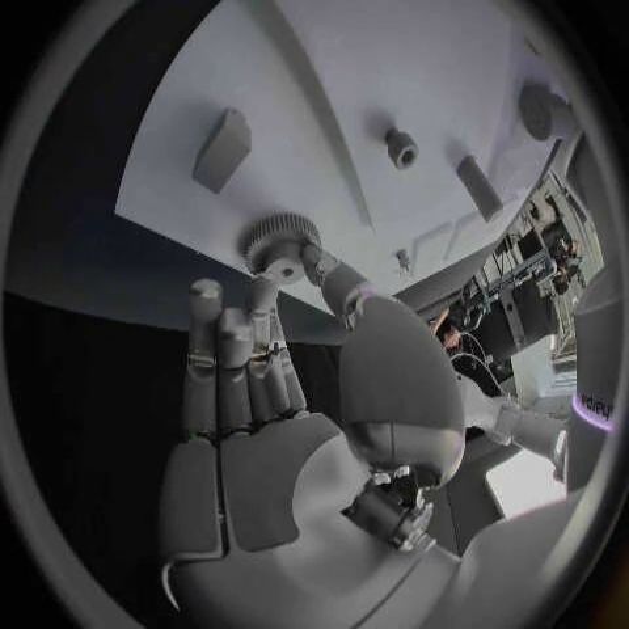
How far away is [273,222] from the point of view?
0.109 metres

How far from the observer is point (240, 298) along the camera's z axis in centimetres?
19.5

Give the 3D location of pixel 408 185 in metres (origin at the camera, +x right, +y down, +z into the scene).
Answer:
(0.066, -0.068, 0.095)

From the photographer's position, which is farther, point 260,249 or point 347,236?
point 347,236

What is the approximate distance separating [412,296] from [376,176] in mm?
406

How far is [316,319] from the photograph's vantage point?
13.64 inches

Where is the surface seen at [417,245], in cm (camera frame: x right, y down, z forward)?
(12.8, -6.5, 18.1)

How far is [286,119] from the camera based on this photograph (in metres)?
0.061

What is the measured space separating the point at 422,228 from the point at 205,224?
0.200 metres

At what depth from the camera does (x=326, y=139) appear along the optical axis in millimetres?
74

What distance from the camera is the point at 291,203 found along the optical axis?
4.15 inches

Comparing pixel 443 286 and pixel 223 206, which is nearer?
pixel 223 206

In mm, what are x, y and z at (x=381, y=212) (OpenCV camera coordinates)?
(53, -59, 115)

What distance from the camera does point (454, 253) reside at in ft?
0.757

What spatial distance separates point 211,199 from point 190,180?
0.016m

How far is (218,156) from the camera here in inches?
1.81

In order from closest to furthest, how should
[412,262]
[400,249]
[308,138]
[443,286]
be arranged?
[308,138] < [400,249] < [412,262] < [443,286]

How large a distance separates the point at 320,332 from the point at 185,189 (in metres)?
0.402

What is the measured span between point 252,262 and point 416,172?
0.401 feet

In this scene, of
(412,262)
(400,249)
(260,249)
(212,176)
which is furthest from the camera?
(412,262)

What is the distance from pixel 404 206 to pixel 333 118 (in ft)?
0.259

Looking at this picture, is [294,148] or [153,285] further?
[153,285]

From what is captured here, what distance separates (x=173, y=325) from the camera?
0.201m
